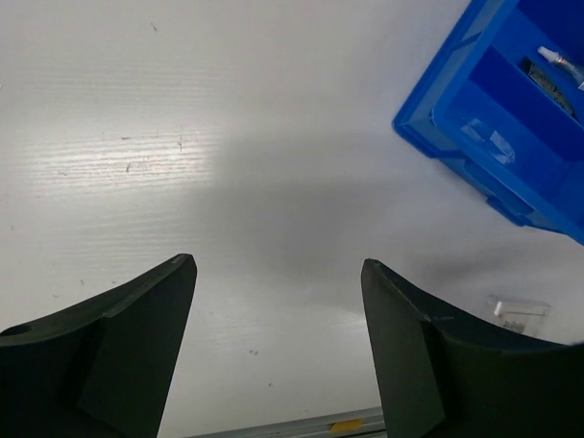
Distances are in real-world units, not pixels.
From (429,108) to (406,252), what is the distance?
14.9 centimetres

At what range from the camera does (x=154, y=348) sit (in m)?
0.107

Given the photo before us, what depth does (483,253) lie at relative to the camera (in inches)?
15.85

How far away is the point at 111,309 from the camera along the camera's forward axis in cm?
8.9

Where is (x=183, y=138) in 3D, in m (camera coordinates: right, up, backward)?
(-0.095, 0.071, -0.333)

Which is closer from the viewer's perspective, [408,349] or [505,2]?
[408,349]

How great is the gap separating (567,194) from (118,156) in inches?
16.83

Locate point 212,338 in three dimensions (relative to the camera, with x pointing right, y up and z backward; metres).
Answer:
(-0.077, -0.116, -0.364)

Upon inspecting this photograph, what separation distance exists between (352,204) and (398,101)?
10.7 centimetres

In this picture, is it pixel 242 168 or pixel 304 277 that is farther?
pixel 304 277

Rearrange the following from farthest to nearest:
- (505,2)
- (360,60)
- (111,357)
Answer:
(360,60) → (505,2) → (111,357)

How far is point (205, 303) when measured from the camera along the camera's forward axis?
1.173 ft

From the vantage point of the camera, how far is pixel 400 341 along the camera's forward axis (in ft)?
0.318

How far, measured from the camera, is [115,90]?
318mm

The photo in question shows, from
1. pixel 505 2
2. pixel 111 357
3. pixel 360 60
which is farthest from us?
pixel 360 60

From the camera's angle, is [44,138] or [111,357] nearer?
[111,357]

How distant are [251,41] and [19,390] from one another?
1.082 feet

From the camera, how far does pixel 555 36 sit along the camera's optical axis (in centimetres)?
36.7

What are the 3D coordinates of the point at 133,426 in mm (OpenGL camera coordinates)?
(-40, -53, -94)

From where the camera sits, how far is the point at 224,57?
329mm

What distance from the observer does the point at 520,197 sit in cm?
30.9

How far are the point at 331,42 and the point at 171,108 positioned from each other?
0.156 metres

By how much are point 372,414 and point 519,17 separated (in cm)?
43.4
